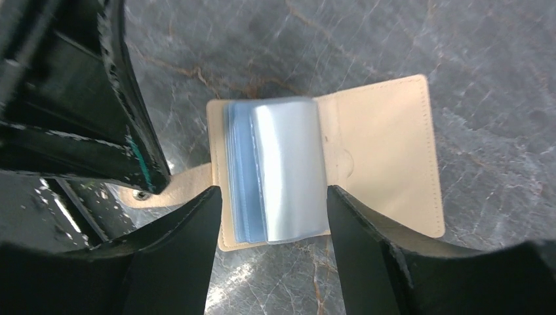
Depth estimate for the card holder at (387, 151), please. About 21.4 centimeters
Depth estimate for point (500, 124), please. About 21.8 centimeters
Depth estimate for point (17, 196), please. About 21.7 centimeters
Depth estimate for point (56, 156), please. About 12.6 centimeters
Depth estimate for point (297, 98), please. About 20.0 centimeters
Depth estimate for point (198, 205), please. About 11.1 centimeters
